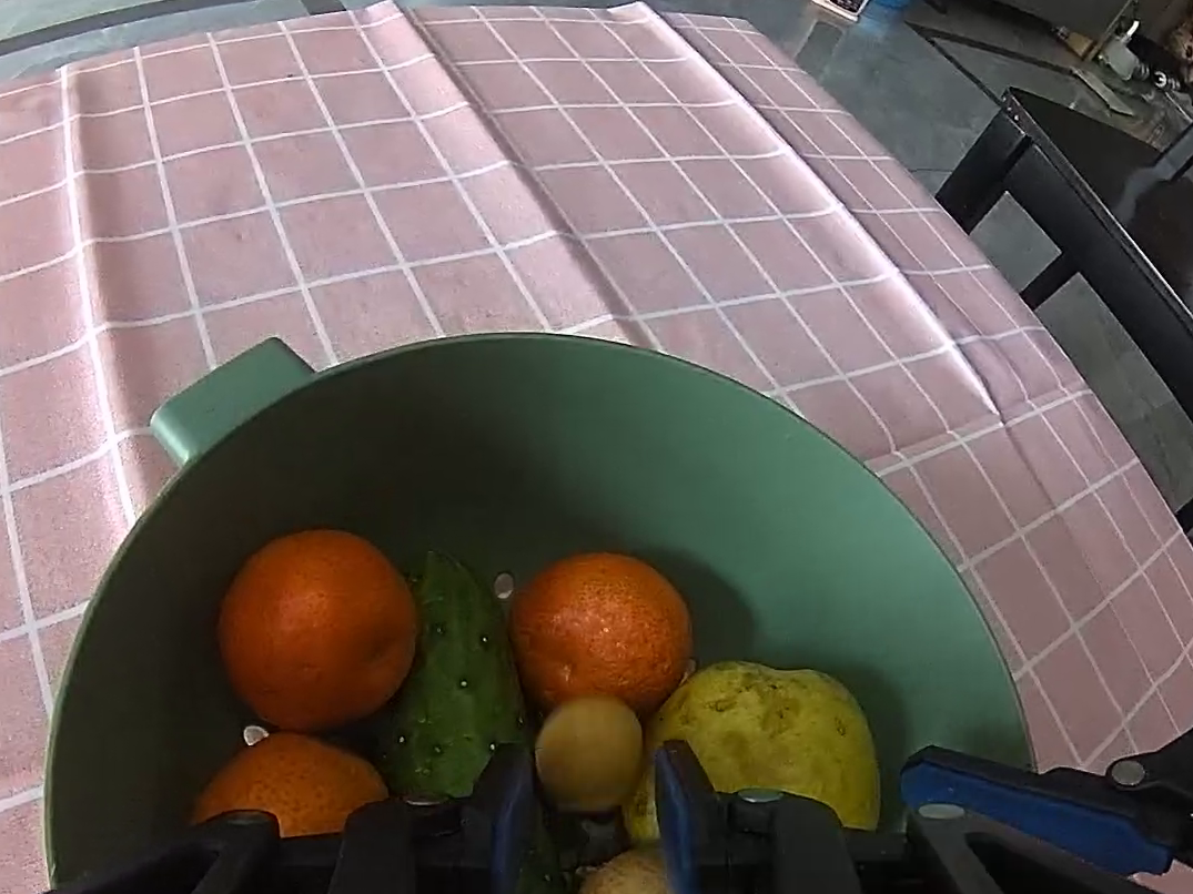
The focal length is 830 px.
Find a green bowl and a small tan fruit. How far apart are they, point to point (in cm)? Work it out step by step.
Green bowl: pixel (507, 453), depth: about 19.5 cm
Small tan fruit: pixel (587, 748), depth: about 17.8 cm
Gap across the image: about 6.9 cm
Depth gap = 19.5 - 17.8 = 1.7 cm
Straight-line distance = sqrt(gap across the image^2 + depth gap^2) = sqrt(6.9^2 + 1.7^2) = 7.1 cm
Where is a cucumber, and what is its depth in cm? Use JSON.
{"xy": [458, 703], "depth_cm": 17.9}
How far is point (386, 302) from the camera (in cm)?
27.2
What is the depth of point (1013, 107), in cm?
52.5
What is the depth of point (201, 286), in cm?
25.2
